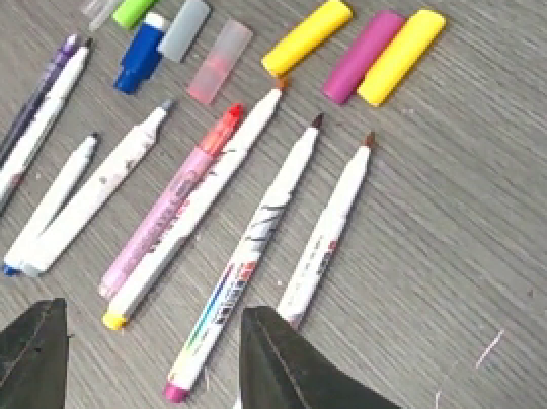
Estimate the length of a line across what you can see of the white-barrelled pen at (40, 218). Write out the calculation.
Real size ≈ 8.3 cm
Opposite edges: (4, 274), (96, 135)
Size in pixels = sqrt((96 - 4)^2 + (274 - 135)^2) = 167 px
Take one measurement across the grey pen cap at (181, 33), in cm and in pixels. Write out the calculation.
Real size ≈ 3.0 cm
Opposite edges: (168, 57), (201, 1)
Size in pixels = sqrt((201 - 168)^2 + (57 - 1)^2) = 65 px
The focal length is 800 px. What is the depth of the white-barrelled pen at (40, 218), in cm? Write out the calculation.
Distance from the camera = focal length * real size / size in pixels = 800 * 8.3 / 167 = 39.8 cm
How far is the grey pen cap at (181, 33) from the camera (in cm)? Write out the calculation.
Distance from the camera = focal length * real size / size in pixels = 800 * 3.0 / 65 = 36.9 cm
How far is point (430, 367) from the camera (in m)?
0.291
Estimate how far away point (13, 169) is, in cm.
41.4
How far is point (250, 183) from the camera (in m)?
0.347
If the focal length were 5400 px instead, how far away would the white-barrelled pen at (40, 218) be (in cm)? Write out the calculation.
Distance from the camera = focal length * real size / size in pixels = 5400 * 8.3 / 167 = 268.4 cm
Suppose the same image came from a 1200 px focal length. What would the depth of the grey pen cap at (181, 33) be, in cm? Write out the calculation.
Distance from the camera = focal length * real size / size in pixels = 1200 * 3.0 / 65 = 55.4 cm
